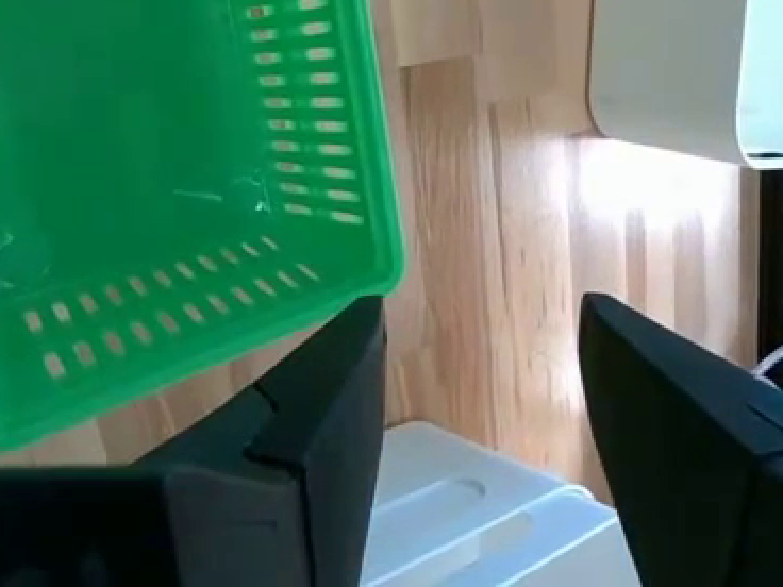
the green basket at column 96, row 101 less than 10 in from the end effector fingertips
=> yes
